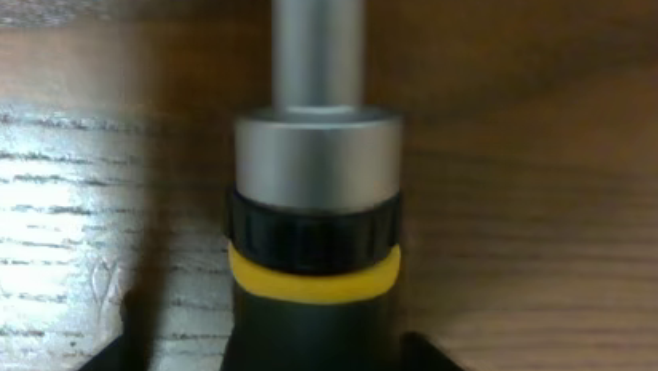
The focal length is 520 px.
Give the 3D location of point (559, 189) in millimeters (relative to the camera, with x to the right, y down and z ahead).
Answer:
(41, 1, 97)

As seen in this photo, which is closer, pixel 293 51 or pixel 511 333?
pixel 293 51

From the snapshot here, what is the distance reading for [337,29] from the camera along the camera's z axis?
6.7 centimetres

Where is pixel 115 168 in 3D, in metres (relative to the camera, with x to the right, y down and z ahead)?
(-0.035, -0.003, 0.080)

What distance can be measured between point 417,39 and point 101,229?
0.197ft

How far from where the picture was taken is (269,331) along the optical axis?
0.070m

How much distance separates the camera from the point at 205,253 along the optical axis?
0.089m

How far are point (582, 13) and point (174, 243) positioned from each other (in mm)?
75

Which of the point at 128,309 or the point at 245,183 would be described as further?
the point at 128,309

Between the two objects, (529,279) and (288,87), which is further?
(529,279)

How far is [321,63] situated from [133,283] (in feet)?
0.171

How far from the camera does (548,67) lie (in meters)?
0.088

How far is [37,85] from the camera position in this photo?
0.241 ft

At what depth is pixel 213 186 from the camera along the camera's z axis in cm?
8.5

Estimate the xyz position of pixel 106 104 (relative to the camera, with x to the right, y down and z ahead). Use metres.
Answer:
(-0.034, -0.012, 0.076)

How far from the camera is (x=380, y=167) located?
6.7 cm

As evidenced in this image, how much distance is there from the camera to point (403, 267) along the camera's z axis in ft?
0.321

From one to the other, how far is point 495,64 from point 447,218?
0.027 m

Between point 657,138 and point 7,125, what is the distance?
10.9 cm

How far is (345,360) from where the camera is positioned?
0.232ft
